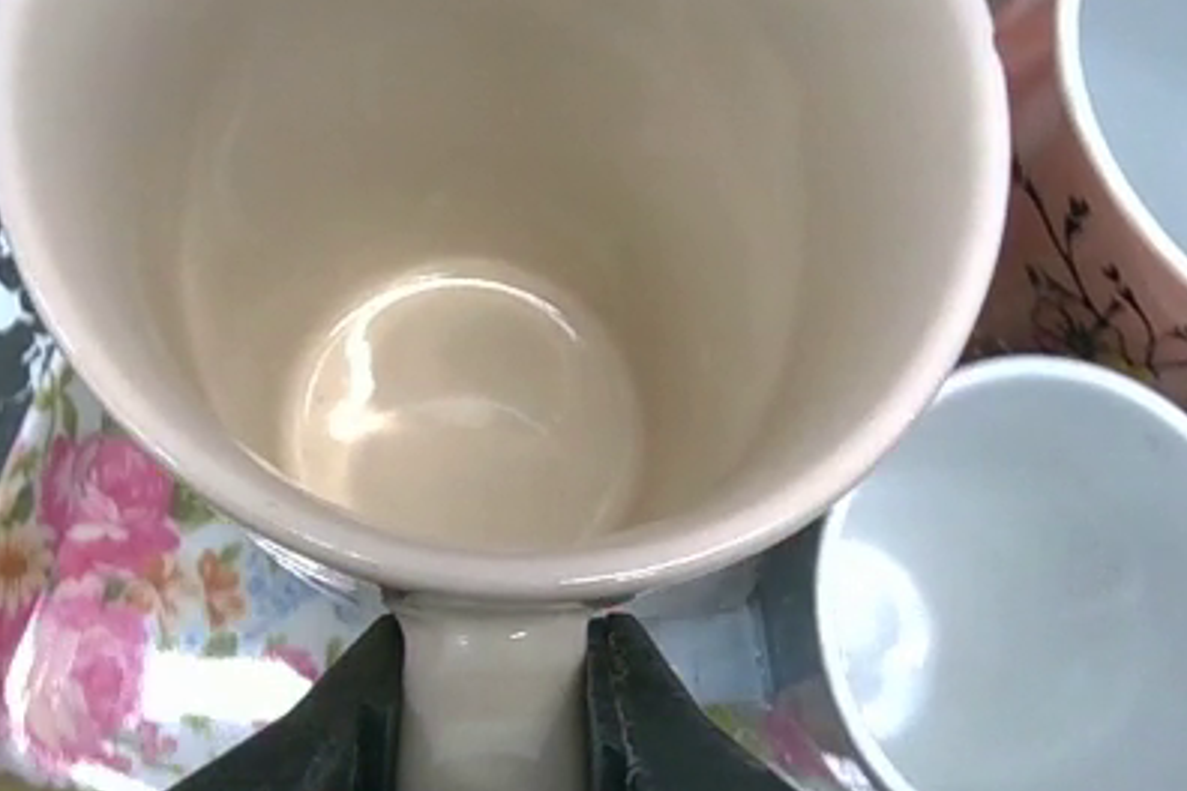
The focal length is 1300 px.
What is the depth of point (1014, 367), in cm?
17.8
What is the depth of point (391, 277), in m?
0.184
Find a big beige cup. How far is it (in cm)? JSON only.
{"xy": [496, 88], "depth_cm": 16.0}
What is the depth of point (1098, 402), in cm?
17.9
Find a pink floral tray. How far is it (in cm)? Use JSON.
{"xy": [136, 639], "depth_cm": 23.4}
